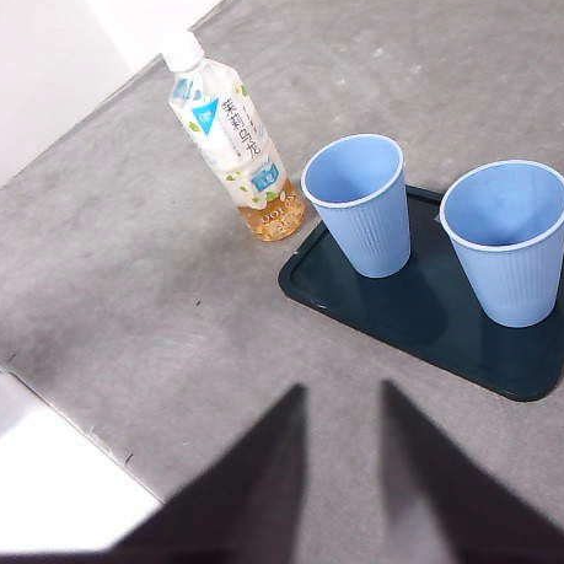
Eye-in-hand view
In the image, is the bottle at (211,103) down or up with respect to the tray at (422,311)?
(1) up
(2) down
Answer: 1
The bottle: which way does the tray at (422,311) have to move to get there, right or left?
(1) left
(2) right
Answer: 1
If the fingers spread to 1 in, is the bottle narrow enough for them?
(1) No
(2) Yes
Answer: 1
